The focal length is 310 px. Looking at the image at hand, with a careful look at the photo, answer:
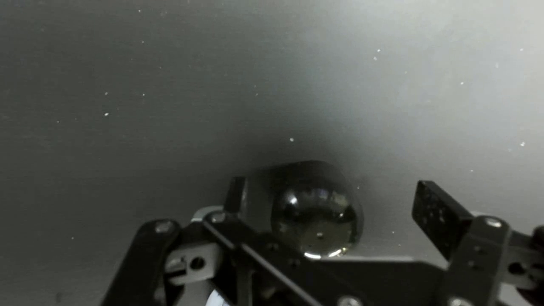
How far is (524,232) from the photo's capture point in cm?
21.0

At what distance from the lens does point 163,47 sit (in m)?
0.190

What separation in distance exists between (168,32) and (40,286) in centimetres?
21.1

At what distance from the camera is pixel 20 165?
21.2 cm

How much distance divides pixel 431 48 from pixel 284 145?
0.105 m

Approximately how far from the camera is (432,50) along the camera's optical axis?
18.5 centimetres

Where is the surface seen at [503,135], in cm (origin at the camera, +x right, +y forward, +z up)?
(14.3, 19.5, 1.2)

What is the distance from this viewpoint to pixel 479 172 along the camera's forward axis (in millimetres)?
201

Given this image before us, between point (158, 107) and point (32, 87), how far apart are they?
0.082 metres

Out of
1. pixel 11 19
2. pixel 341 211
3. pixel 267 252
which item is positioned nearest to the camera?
pixel 267 252

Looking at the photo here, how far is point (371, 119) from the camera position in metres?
0.196

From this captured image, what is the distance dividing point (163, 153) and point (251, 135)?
0.060 m

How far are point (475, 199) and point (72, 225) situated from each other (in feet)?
0.907

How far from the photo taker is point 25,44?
0.193 metres

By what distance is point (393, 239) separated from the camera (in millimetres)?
214

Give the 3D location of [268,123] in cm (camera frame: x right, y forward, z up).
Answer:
(-0.3, 19.9, 2.0)

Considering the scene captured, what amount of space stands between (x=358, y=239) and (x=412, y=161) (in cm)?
6.6

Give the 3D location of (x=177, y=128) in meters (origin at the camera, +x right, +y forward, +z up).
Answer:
(-0.062, 0.202, 0.016)

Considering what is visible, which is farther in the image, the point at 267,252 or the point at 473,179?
the point at 473,179

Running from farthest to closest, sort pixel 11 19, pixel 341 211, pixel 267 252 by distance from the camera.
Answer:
1. pixel 11 19
2. pixel 341 211
3. pixel 267 252

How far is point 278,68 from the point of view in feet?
0.625

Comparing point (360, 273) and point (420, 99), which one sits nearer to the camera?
point (360, 273)

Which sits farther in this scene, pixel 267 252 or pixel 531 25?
pixel 531 25
